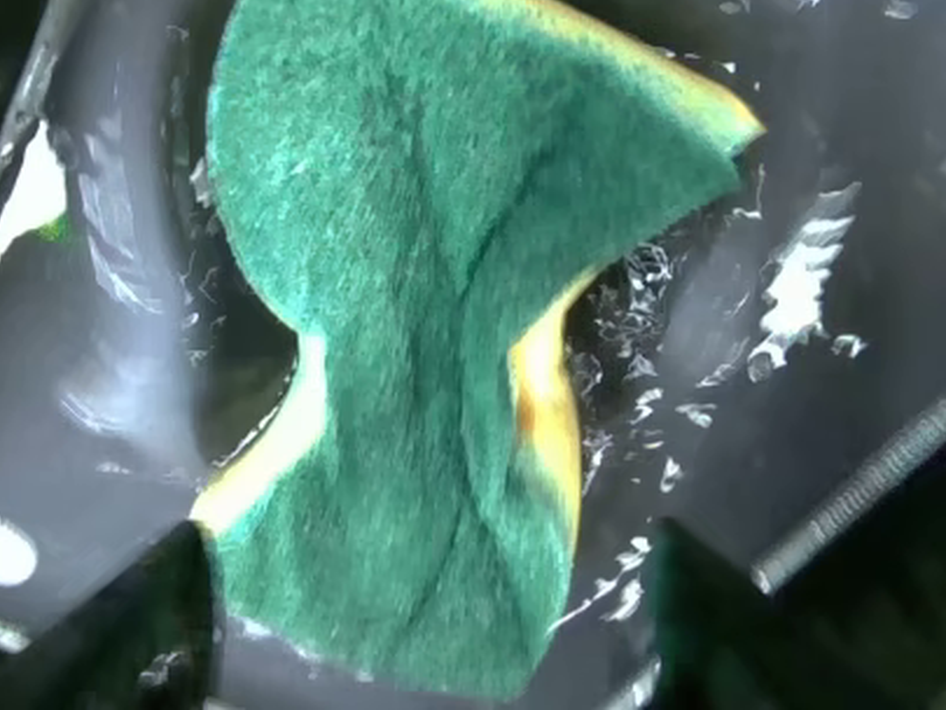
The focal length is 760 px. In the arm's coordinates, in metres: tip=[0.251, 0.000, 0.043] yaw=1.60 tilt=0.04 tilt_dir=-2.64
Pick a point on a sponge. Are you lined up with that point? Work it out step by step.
Sponge: at (461, 141)
Going straight down, the gripper lands at: (430, 453)
Offset right in the picture ≈ 0.003 m
Offset up in the picture ≈ 0.048 m
Picture right, in the arm's axes = (cos(yaw), sin(yaw)) = (cos(1.60), sin(1.60)) = (-0.029, 1.000)
Picture up, in the arm's axes = (-sin(yaw), cos(yaw)) = (-1.000, -0.029)
Move = offset right × picture right + offset up × picture up = 0.003 × (-0.029, 1.000) + 0.048 × (-1.000, -0.029) = (-0.048, 0.002) m
New position = tip + move = (0.251, 0.000) + (-0.048, 0.002) = (0.203, 0.002) m
Length of the move = √((-0.048)² + 0.002²) = 0.048 m
Lined up (within 0.02 m)? 0.048 ≥ 0.02, so no
